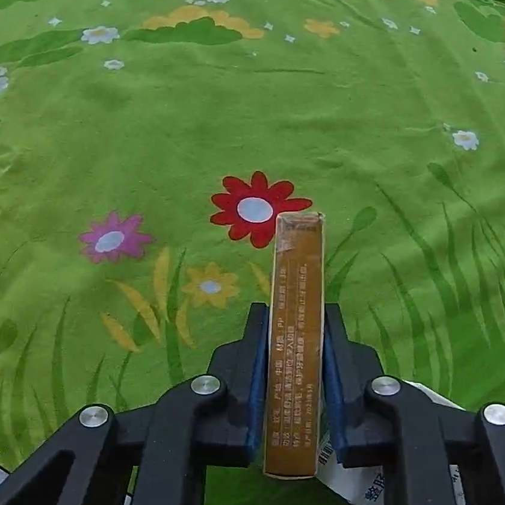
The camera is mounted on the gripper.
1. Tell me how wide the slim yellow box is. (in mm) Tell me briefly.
15 mm, roughly.
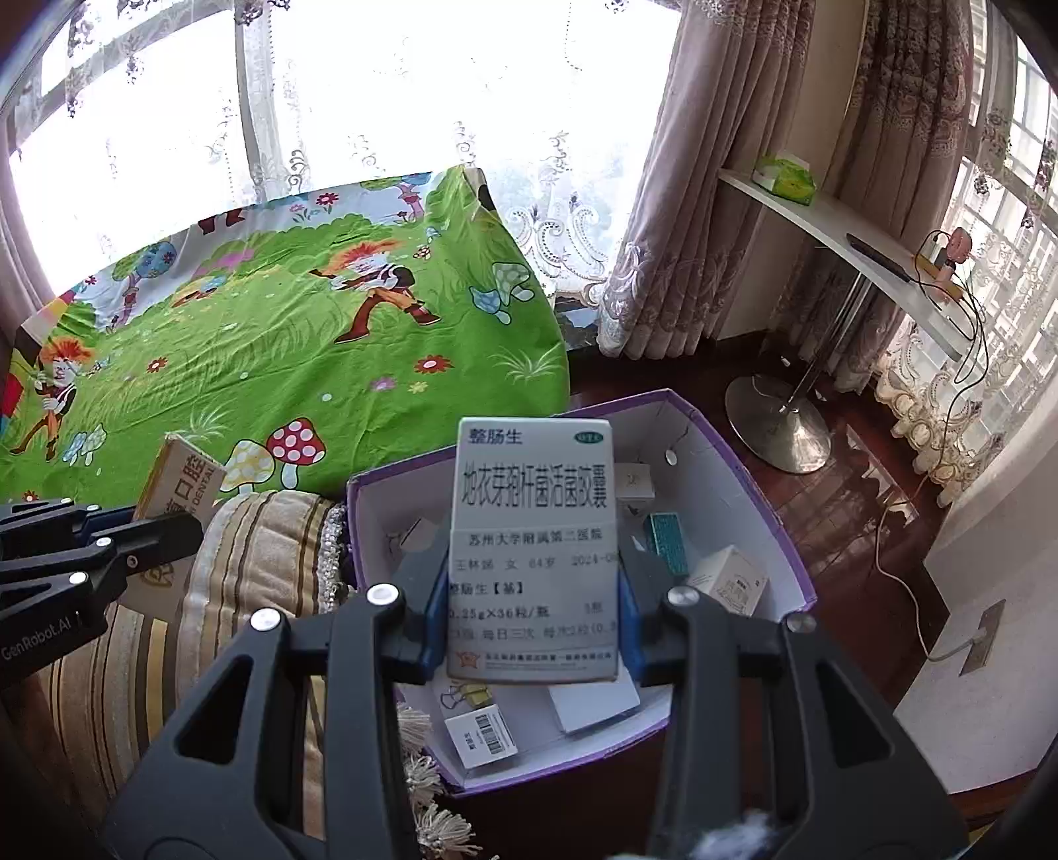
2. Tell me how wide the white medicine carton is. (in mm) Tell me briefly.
40 mm, roughly.
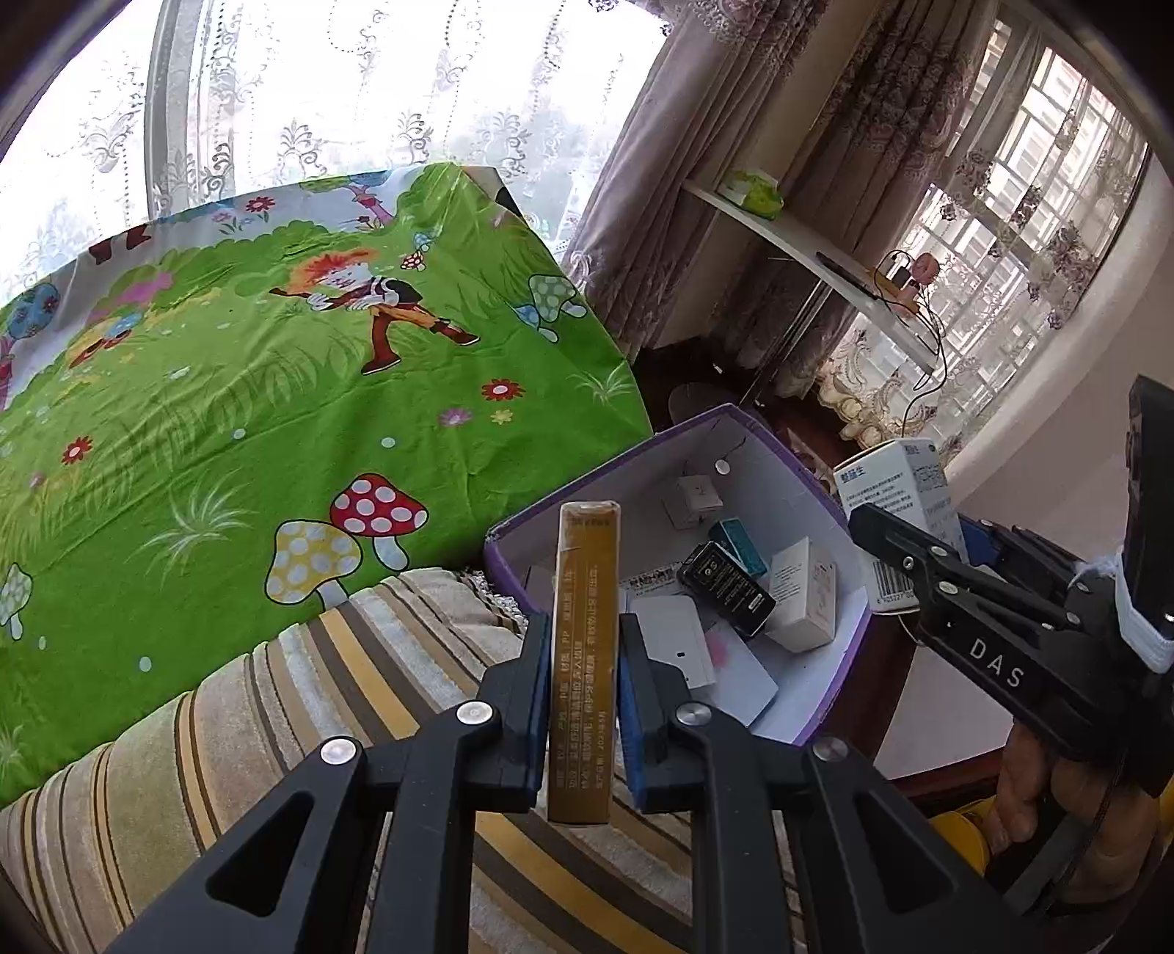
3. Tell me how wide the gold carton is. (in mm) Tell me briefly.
15 mm, roughly.
